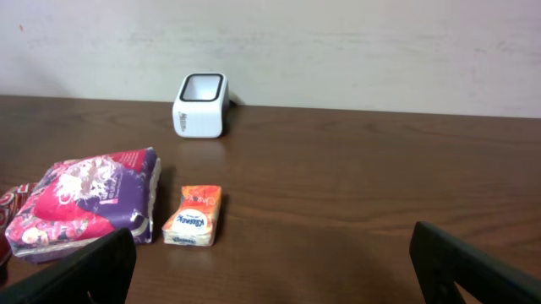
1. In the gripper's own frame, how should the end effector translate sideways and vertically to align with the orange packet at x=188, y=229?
8.1 cm to the left / 11.7 cm down.
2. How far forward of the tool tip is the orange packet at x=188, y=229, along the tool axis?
14.8 cm.
